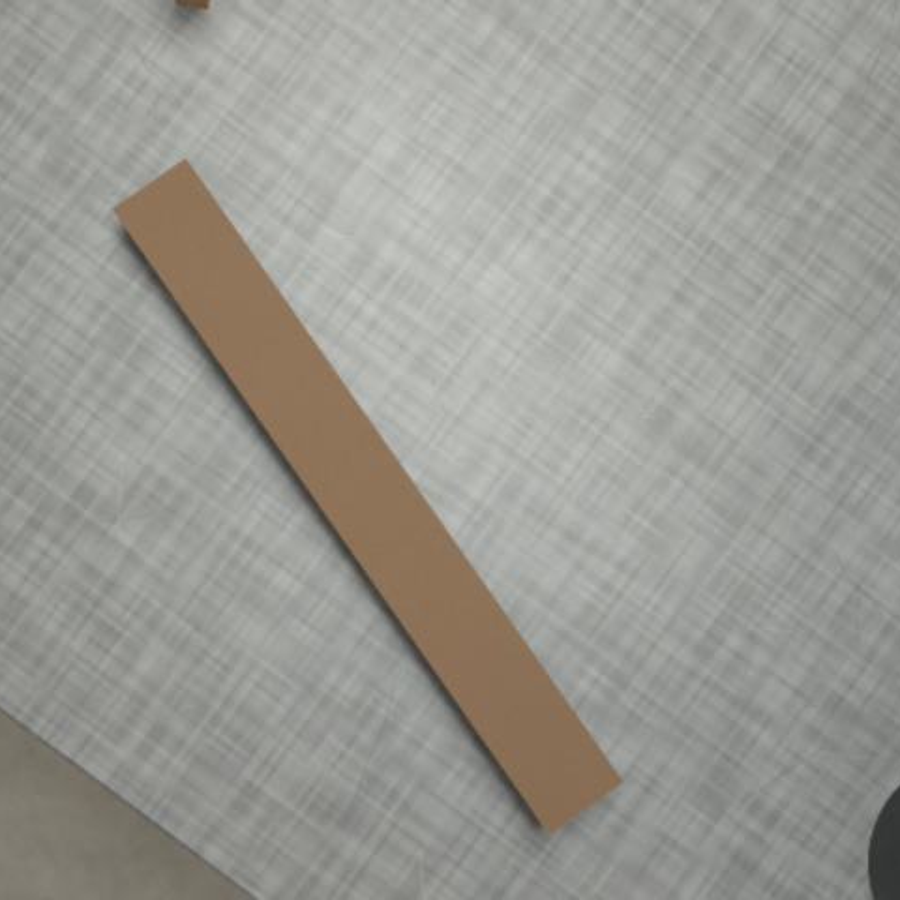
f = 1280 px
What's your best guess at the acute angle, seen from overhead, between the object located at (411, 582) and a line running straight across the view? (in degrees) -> 55 degrees
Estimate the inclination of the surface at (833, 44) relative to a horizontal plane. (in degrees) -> 0 degrees
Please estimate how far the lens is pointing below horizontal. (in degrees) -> 85 degrees
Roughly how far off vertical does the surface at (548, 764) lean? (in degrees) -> 90 degrees
